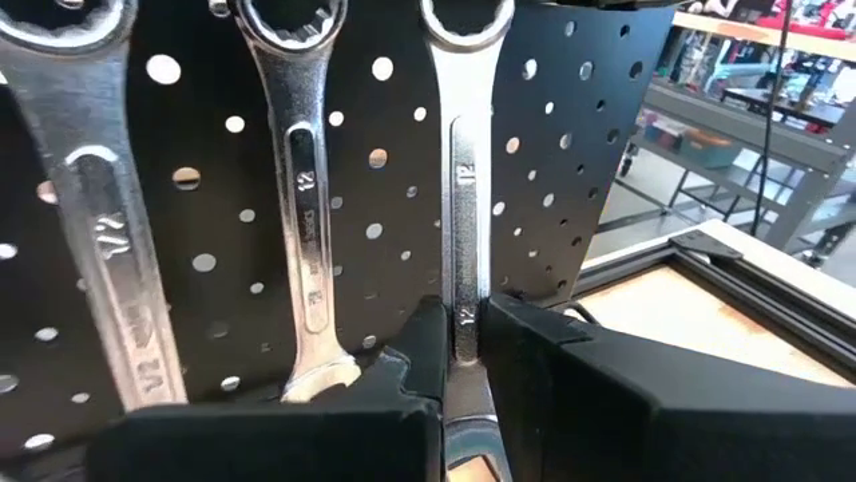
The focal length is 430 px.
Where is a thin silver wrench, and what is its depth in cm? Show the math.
Location: (464, 54)
Edge pixels: (467, 35), (467, 363)
Size in pixels = 363 - 35 = 328 px
Actual size ~ 7.4 cm
Depth = focal length * actual size / size in pixels = 430 * 7.4 / 328 = 9.7 cm
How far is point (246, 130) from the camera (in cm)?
11.4
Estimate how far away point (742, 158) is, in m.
1.949
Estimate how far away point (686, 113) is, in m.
1.895
